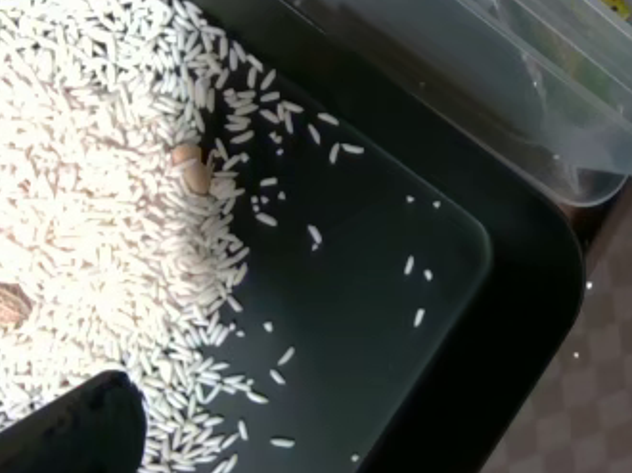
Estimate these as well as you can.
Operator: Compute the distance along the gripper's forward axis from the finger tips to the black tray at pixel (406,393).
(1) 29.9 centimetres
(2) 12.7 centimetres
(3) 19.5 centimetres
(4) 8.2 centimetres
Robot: (4)
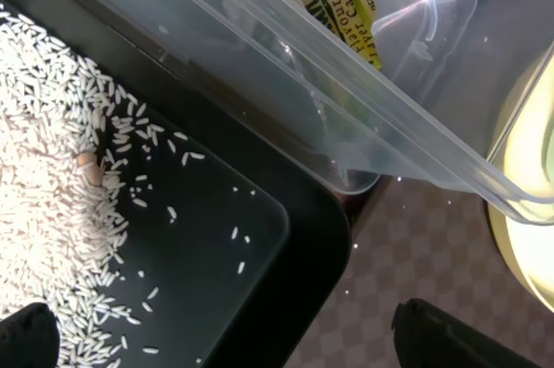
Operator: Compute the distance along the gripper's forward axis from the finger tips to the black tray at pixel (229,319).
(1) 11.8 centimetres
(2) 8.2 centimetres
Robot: (2)
